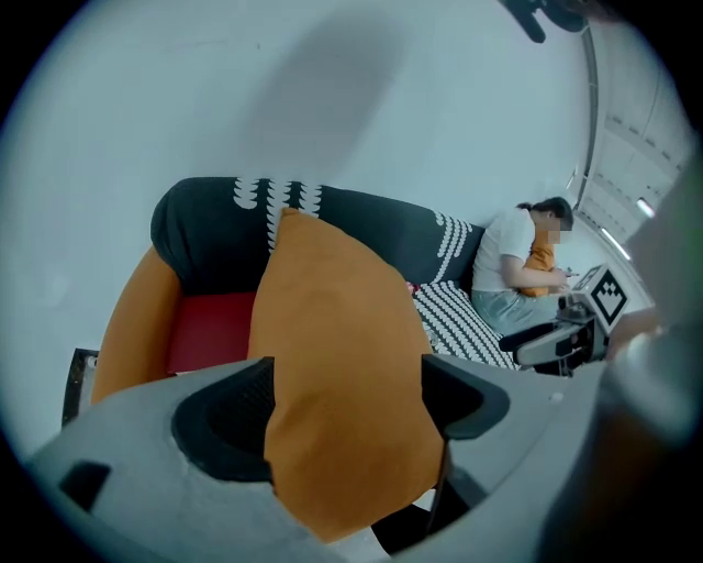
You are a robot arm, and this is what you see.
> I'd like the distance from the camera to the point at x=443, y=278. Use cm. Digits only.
75.9
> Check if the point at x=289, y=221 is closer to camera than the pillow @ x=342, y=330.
nope
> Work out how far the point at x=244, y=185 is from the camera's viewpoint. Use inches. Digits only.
10.7
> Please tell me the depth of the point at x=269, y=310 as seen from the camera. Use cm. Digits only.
18.3
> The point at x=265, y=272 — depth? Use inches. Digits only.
9.0
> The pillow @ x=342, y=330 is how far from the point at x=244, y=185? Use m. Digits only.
0.335
